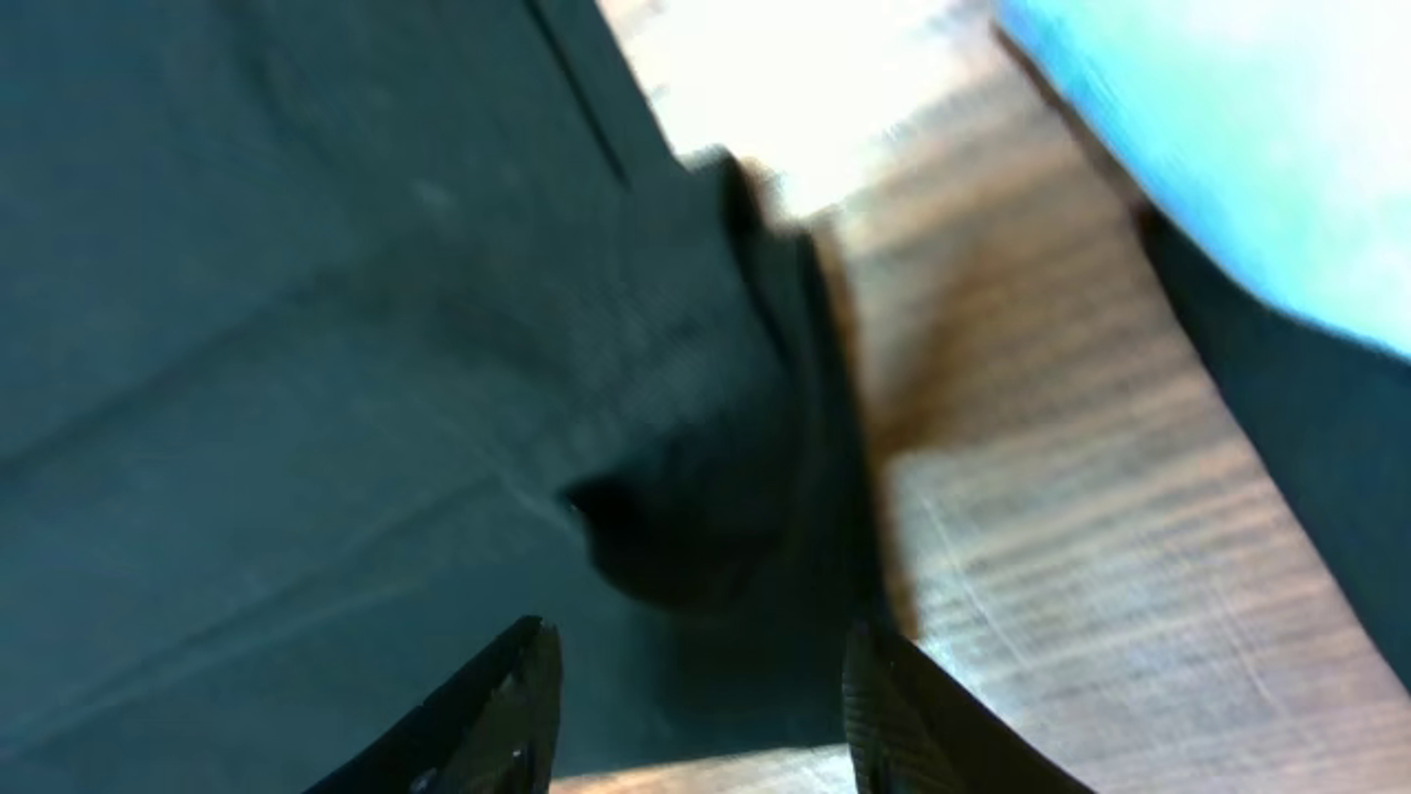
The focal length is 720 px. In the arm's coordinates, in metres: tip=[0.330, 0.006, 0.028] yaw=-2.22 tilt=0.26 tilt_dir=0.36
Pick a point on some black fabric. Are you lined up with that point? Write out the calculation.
Black fabric: pixel (1315, 393)
Where the gripper would land: (748, 522)
Offset right in the picture ≈ 0.079 m
Offset up in the picture ≈ 0.033 m
Picture right, in the arm's axes = (cos(yaw), sin(yaw)) = (cos(-2.22), sin(-2.22)) = (-0.605, -0.797)
Picture up, in the arm's axes = (-sin(yaw), cos(yaw)) = (0.797, -0.605)
Move = offset right · picture right + offset up · picture up = 0.079 · (-0.605, -0.797) + 0.033 · (0.797, -0.605) = (-0.021, -0.083) m
New position = tip + move = (0.330, 0.006) + (-0.021, -0.083) = (0.309, -0.077) m
Length of the move = √((-0.021)² + (-0.083)²) = 0.086 m
Lined up (within 0.02 m)? 0.086 ≥ 0.02, so no
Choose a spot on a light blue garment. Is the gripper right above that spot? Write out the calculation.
Light blue garment: pixel (1242, 95)
Where the gripper would land: (748, 522)
Offset right in the picture ≈ 0.062 m
Offset up in the picture ≈ 0.071 m
Picture right, in the arm's axes = (cos(yaw), sin(yaw)) = (cos(-2.22), sin(-2.22)) = (-0.605, -0.797)
Picture up, in the arm's axes = (-sin(yaw), cos(yaw)) = (0.797, -0.605)
Move = offset right · picture right + offset up · picture up = 0.062 · (-0.605, -0.797) + 0.071 · (0.797, -0.605) = (0.019, -0.092) m
New position = tip + move = (0.330, 0.006) + (0.019, -0.092) = (0.349, -0.086) m
Length of the move = √(0.019² + (-0.092)²) = 0.094 m
Lined up (within 0.02 m)? 0.094 ≥ 0.02, so no
